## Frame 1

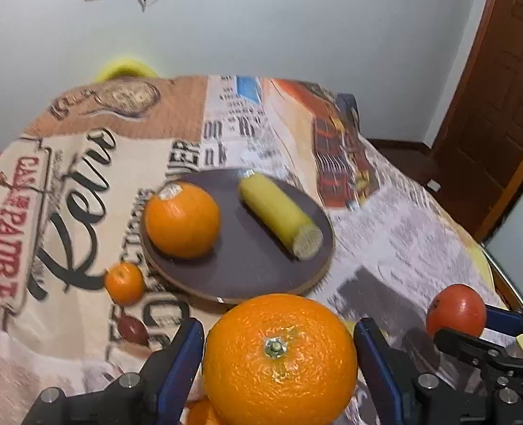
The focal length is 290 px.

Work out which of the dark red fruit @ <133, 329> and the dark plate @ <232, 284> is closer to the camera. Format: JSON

{"answer": "dark red fruit"}

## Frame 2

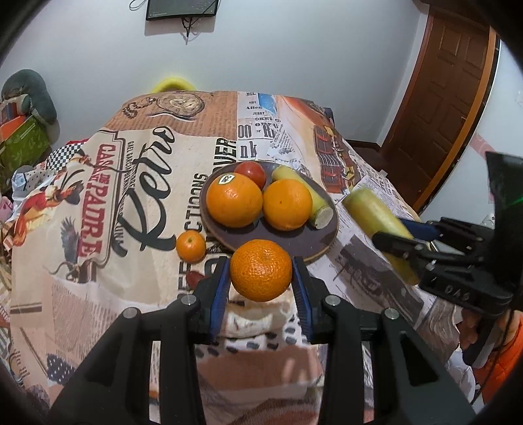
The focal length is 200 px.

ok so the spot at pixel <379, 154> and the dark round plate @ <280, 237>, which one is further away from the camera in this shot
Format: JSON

{"answer": "spot at pixel <379, 154>"}

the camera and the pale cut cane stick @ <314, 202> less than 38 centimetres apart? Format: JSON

{"answer": true}

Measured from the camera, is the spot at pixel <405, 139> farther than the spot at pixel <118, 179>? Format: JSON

{"answer": true}

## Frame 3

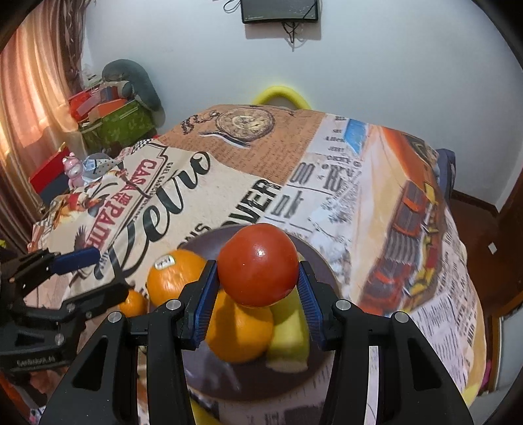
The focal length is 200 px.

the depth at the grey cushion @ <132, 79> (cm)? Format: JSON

{"answer_cm": 96.3}

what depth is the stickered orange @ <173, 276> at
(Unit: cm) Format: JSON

{"answer_cm": 15.5}

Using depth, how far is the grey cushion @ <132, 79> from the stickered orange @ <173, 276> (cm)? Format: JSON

{"answer_cm": 150.2}

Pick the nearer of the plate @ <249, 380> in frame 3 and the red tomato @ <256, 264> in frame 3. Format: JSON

{"answer": "red tomato"}

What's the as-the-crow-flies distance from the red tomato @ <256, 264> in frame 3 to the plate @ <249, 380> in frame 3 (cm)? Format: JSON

{"answer_cm": 12.8}

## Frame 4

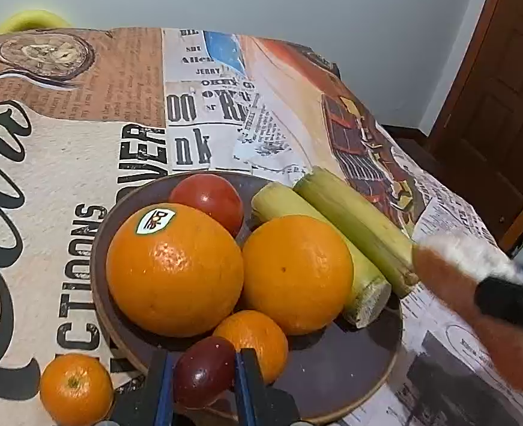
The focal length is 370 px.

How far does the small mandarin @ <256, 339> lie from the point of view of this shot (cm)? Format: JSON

{"answer_cm": 15.8}

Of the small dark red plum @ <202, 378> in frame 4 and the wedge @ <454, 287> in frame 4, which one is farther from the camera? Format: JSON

{"answer": "wedge"}

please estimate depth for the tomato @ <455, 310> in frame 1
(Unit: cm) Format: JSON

{"answer_cm": 15.9}

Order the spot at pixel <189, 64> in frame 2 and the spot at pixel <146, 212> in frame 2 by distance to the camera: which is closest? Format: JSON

{"answer": "spot at pixel <146, 212> in frame 2"}

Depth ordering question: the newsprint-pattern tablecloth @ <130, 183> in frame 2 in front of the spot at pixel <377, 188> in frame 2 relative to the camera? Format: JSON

{"answer": true}

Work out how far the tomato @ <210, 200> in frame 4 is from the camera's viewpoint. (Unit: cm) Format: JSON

{"answer_cm": 21.4}

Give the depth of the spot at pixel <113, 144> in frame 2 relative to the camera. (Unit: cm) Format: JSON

{"answer_cm": 31.1}

